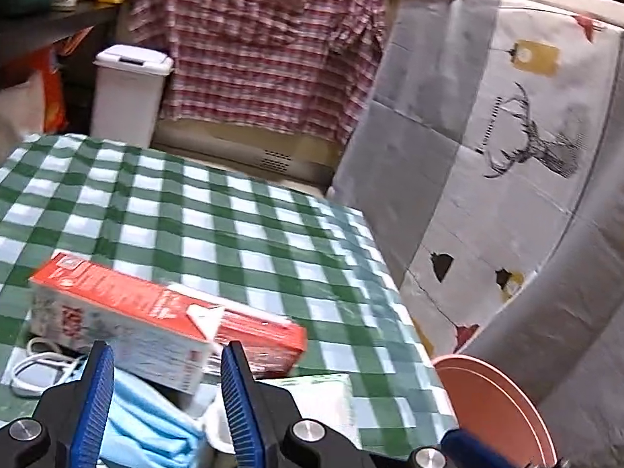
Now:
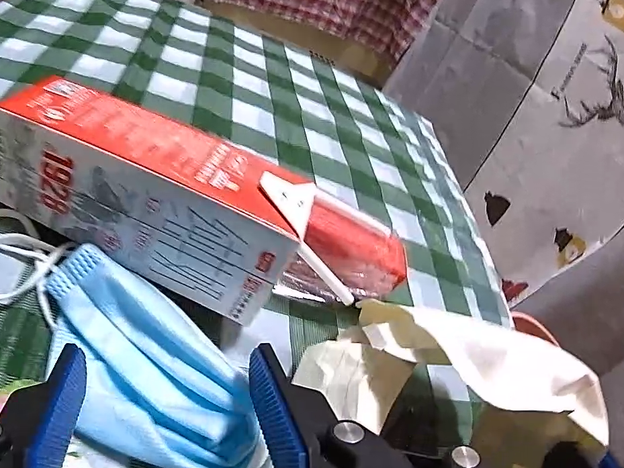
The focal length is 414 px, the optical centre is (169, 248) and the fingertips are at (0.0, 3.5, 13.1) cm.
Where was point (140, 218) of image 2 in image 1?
[122, 339]
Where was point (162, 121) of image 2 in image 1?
[129, 280]
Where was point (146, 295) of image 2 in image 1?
[130, 382]
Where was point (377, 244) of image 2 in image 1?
[277, 333]
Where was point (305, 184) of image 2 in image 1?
[217, 308]
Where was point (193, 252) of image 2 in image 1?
[154, 355]
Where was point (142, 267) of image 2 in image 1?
[127, 366]
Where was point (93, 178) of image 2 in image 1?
[93, 318]
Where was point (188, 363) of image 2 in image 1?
[156, 415]
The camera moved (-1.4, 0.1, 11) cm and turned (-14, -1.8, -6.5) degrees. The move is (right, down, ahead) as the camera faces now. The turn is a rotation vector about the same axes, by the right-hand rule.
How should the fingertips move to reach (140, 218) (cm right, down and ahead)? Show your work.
Same point in image 1: (122, 339)
Lens distortion: too large to triangulate
Depth ≈ 13.9 cm
Right of the camera = (x − centre x) × depth / focal length = (140 − 169) × 13.9 / 414 = -1.0 cm
Down from the camera = (y − centre y) × depth / focal length = (218 − 248) × 13.9 / 414 = -1.0 cm
From the fingertips = (right, down, depth) − fingertips = (-1.0, -1.0, 13.9) − (0.0, 3.5, 13.1) = (-1.0, -4.5, 0.8) cm
Is that point where the fingertips would close? no
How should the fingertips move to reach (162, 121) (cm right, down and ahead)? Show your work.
Same point in image 1: (129, 280)
Lens distortion: too large to triangulate
Depth ≈ 15.1 cm
Right of the camera ≈ -0.3 cm
Down from the camera ≈ -4.8 cm
From the fingertips = (right, down, depth) − fingertips = (-0.3, -4.8, 15.1) − (0.0, 3.5, 13.1) = (-0.3, -8.3, 2.0) cm
Is that point where the fingertips would close? no
